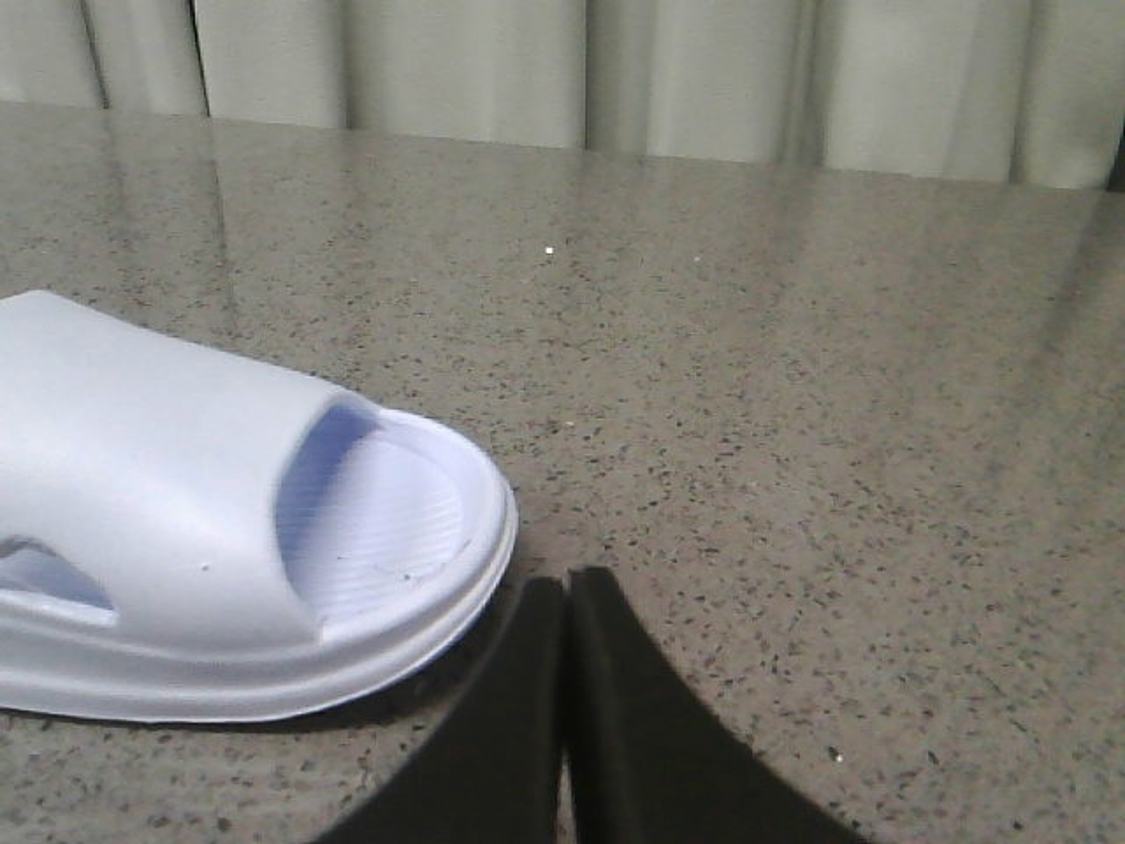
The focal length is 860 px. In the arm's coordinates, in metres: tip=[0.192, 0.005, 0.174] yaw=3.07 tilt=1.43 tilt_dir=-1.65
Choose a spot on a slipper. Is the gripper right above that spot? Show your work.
Slipper: pixel (213, 530)
Spot straight below the gripper: below the picture
Gap right in the picture: about -0.064 m
Gap up in the picture: about 0.042 m
Picture right, in the arm's axes = (cos(yaw), sin(yaw)) = (cos(3.07), sin(3.07)) = (-0.997, 0.072)
Picture up, in the arm's axes = (-sin(yaw), cos(yaw)) = (-0.072, -0.997)
Move = gap right * picture right + gap up * picture up = -0.064 * (-0.997, 0.072) + 0.042 * (-0.072, -0.997) = (0.061, -0.046) m
Target = tip + move = (0.192, 0.005) + (0.061, -0.046) = (0.253, -0.041) m
Length of the move = sqrt(0.061^2 + (-0.046)^2) = 0.076 m
Lined up (within 0.02 m)? 0.076 >= 0.02, so no
